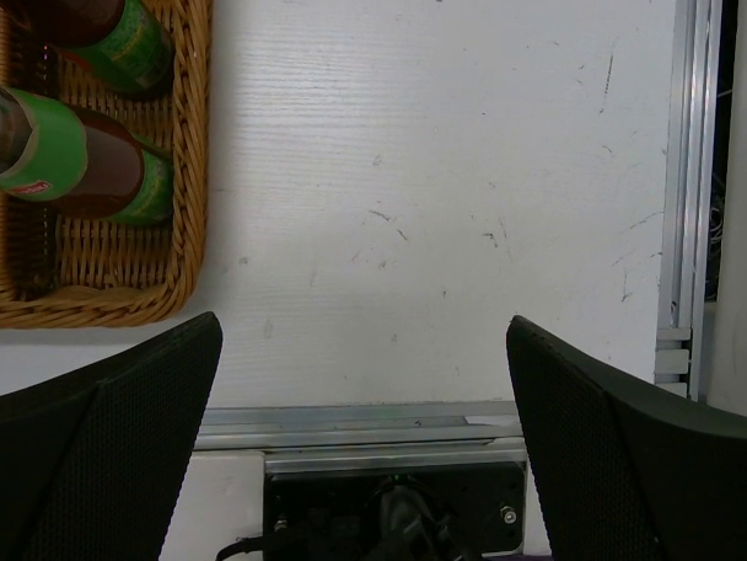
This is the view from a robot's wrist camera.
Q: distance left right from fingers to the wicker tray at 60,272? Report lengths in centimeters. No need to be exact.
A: left 21
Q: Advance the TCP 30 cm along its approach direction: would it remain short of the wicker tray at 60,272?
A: No
